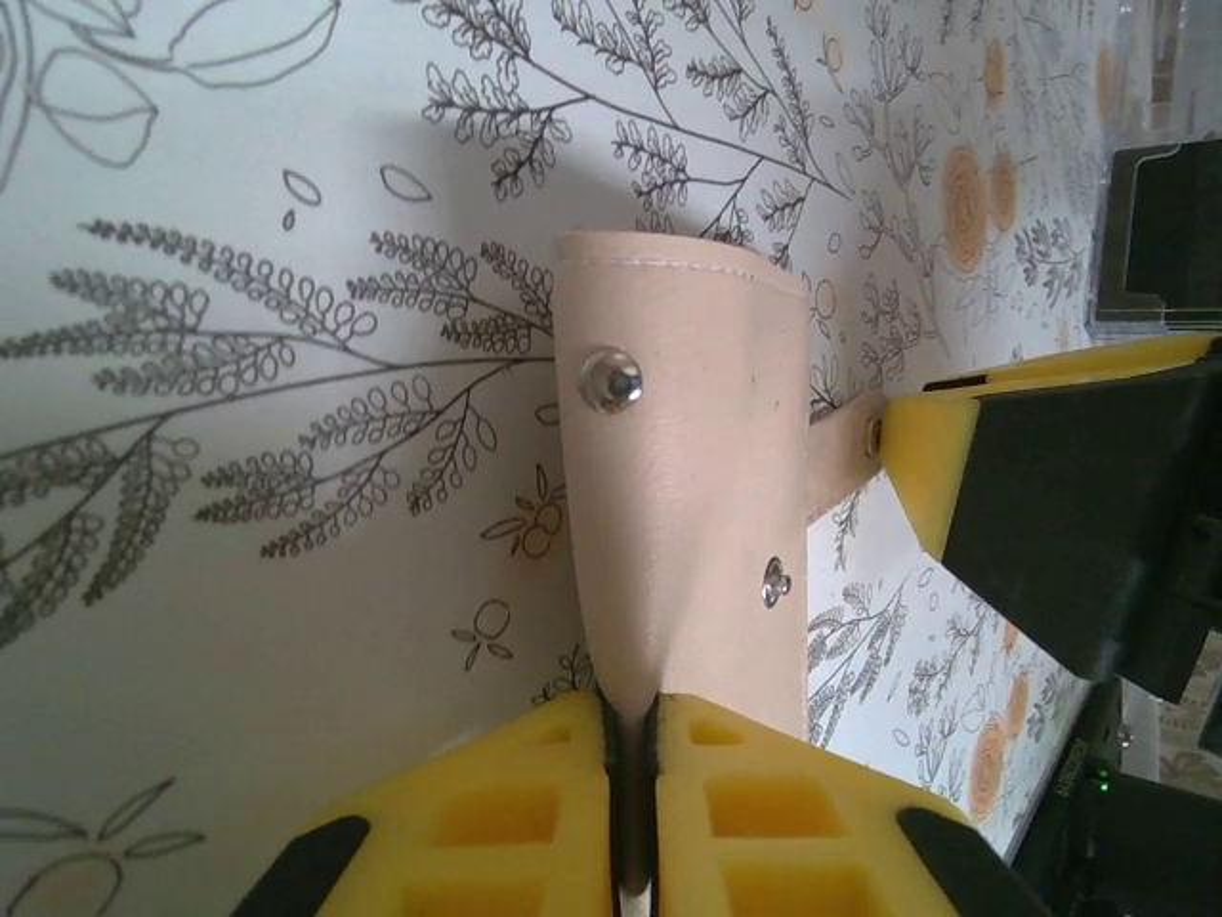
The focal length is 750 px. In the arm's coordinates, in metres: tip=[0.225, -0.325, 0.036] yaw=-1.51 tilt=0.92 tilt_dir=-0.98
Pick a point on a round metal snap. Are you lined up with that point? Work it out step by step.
Round metal snap: pixel (611, 379)
Where the gripper would land if it went straight down: (521, 693)
Error right in the picture: about -0.004 m
Error up in the picture: about 0.044 m
Picture right, in the arm's axes = (cos(yaw), sin(yaw)) = (cos(-1.51), sin(-1.51)) = (0.061, -0.998)
Picture up, in the arm's axes = (-sin(yaw), cos(yaw)) = (0.998, 0.061)
Move = error right * picture right + error up * picture up = -0.004 * (0.061, -0.998) + 0.044 * (0.998, 0.061) = (0.044, 0.007) m
Goal = tip + move = (0.225, -0.325) + (0.044, 0.007) = (0.269, -0.318) m
Distance to move = sqrt(0.044^2 + 0.007^2) = 0.045 m
Lined up (within 0.02 m)? 0.045 >= 0.02, so no
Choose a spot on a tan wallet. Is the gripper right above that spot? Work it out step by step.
Tan wallet: pixel (678, 478)
Where the gripper would land if it went straight down: (521, 693)
Error right in the picture: about 0.008 m
Error up in the picture: about 0.032 m
Picture right, in the arm's axes = (cos(yaw), sin(yaw)) = (cos(-1.51), sin(-1.51)) = (0.061, -0.998)
Picture up, in the arm's axes = (-sin(yaw), cos(yaw)) = (0.998, 0.061)
Move = error right * picture right + error up * picture up = 0.008 * (0.061, -0.998) + 0.032 * (0.998, 0.061) = (0.032, -0.006) m
Goal = tip + move = (0.225, -0.325) + (0.032, -0.006) = (0.257, -0.331) m
Distance to move = sqrt(0.032^2 + (-0.006)^2) = 0.033 m
Lined up (within 0.02 m)? 0.033 >= 0.02, so no
